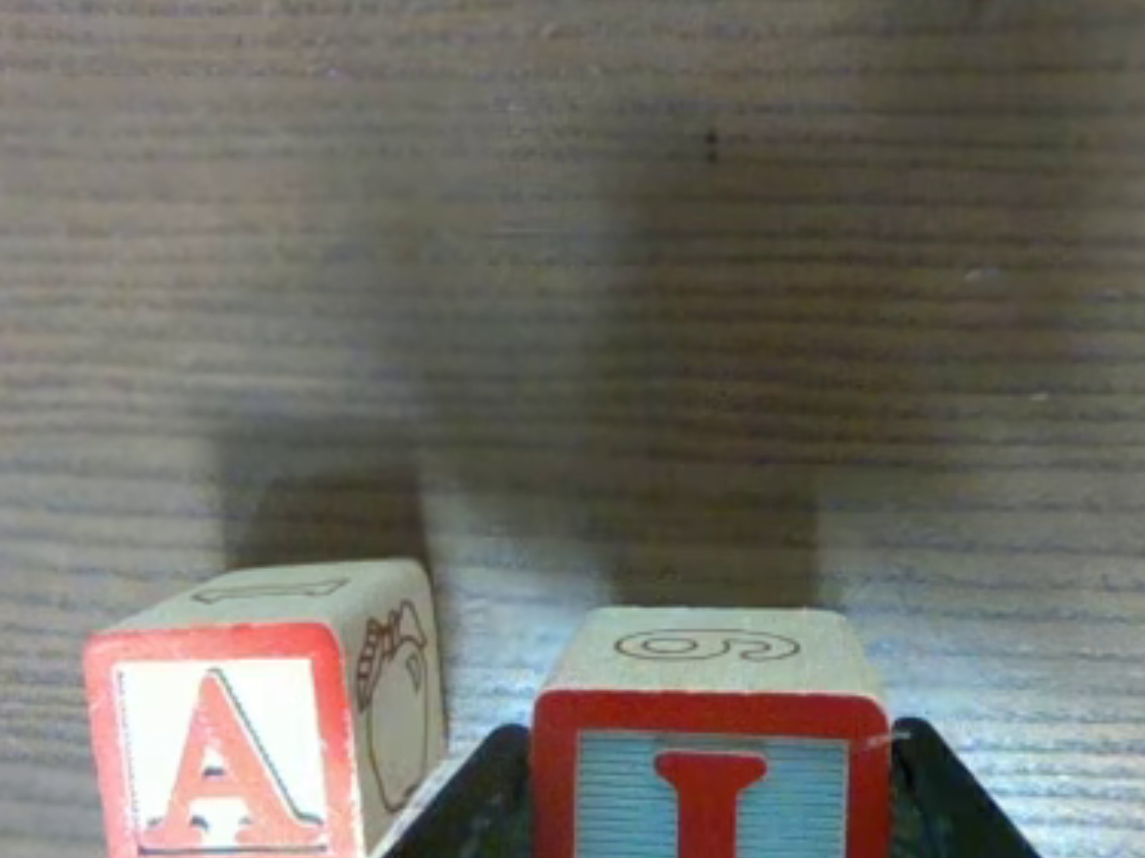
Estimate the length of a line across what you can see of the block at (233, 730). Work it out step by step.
Real span ≈ 4.1 cm
Opposite edges: (92, 743), (445, 713)
Apparent span = √((445 − 92)² + (743 − 713)²) = 354 px
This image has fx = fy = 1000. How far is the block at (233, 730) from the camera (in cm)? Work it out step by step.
Distance = focal length × real span / apparent span = 1000 × 4.1 / 354 = 11.6 cm
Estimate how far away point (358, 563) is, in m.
0.14
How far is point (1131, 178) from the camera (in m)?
0.13
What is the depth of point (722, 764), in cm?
8.2
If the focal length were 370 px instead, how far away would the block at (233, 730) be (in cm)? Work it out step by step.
Distance = focal length × real span / apparent span = 370 × 4.1 / 354 = 4.3 cm
